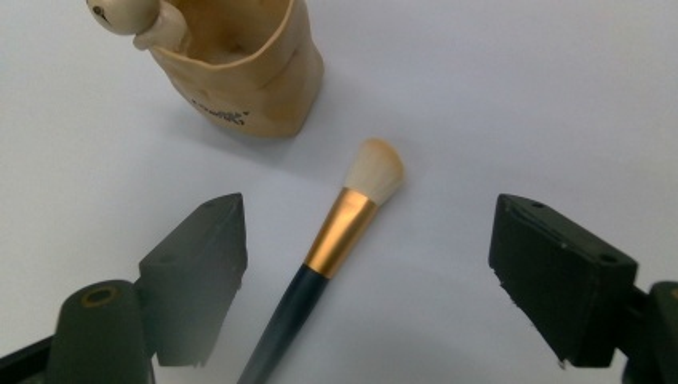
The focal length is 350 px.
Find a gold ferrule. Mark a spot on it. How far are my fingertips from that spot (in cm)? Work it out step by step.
Where the fingertips would meet: pixel (365, 211), depth: about 11.2 cm
Gold ferrule: pixel (354, 208), depth: about 18.3 cm
Forward = object depth - fingertip depth = 18.3 - 11.2 = 7.1 cm
Right of the fingertips: about 0.0 cm
Down from the fingertips: about 0.3 cm
Total distance = sqrt(forward^2 + right^2 + down^2) = sqrt(7.1^2 + 0.0^2 + 0.3^2) = 7.1 cm
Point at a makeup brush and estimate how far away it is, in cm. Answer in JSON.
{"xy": [374, 176], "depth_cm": 18.5}
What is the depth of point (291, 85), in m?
0.176
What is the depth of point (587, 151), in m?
0.189
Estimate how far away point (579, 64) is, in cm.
20.3
